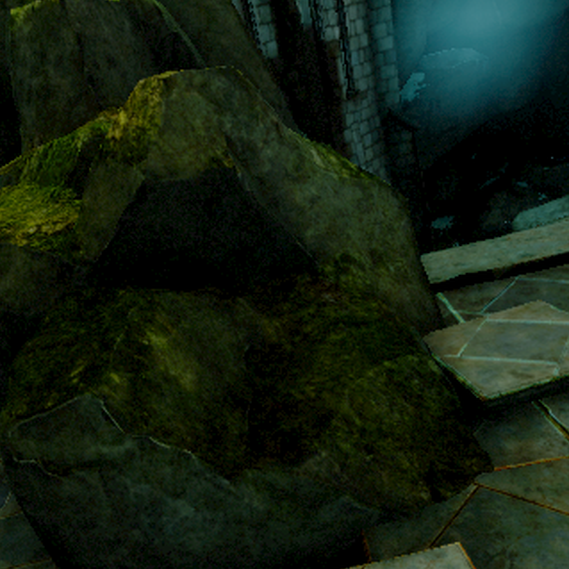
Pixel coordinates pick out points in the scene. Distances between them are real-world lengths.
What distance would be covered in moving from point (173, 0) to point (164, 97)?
387 cm

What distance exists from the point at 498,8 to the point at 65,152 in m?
19.9

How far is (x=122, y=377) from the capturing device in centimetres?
272

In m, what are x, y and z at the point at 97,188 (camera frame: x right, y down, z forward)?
(-1.21, -0.59, 3.72)

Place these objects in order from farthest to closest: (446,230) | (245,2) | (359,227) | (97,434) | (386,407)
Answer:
1. (446,230)
2. (245,2)
3. (359,227)
4. (386,407)
5. (97,434)

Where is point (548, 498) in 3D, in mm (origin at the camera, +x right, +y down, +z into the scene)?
(1266, 1048, 2755)

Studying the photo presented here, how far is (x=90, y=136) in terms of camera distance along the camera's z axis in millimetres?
4857

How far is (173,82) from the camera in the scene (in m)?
3.81

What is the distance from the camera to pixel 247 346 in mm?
3478

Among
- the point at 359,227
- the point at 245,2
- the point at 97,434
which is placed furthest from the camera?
the point at 245,2

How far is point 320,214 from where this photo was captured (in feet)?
14.1

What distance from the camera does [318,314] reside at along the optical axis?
12.5 feet

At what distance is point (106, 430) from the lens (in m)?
2.59

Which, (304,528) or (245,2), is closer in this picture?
(304,528)

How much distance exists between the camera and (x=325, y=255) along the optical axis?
427 centimetres

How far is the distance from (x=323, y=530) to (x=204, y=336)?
127 centimetres

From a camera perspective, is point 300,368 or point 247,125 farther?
point 247,125

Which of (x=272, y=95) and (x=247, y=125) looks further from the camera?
(x=272, y=95)

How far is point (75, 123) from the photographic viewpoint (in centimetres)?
517

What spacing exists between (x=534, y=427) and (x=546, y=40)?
22.3 meters

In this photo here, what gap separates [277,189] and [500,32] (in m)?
20.6

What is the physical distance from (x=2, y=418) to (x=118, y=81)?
3.64 meters

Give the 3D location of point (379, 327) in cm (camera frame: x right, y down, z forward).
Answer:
(60, 31, 385)
